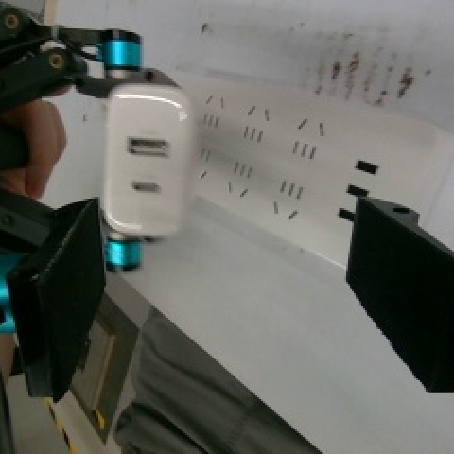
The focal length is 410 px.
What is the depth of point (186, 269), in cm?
37.2
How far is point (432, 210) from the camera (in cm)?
22.5
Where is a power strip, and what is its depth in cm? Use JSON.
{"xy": [303, 152], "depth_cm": 25.1}
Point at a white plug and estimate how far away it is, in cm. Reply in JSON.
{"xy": [152, 129], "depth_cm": 14.8}
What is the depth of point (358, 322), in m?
0.257
